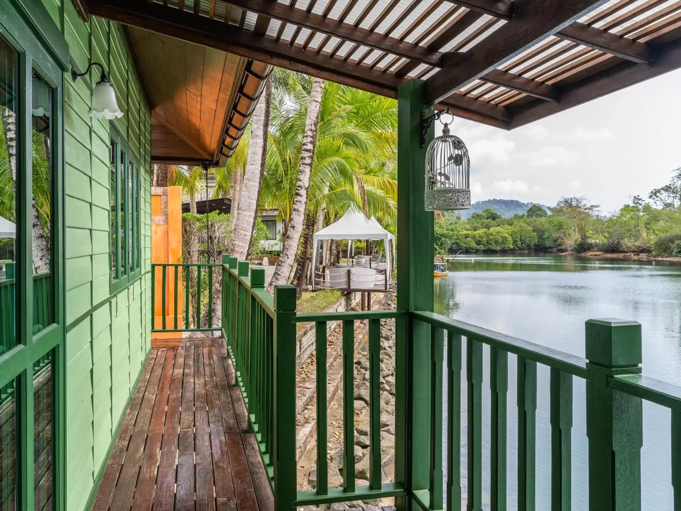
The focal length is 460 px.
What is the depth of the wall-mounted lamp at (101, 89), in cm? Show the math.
Opposite edges: (88, 64), (111, 119)
True size ≈ 30.4 cm
Size in the image = √((111 − 88)² + (119 − 64)²) = 60 px
Depth = focal length × true size ÷ size in the image = 460 × 30.4 ÷ 60 = 233.1 cm
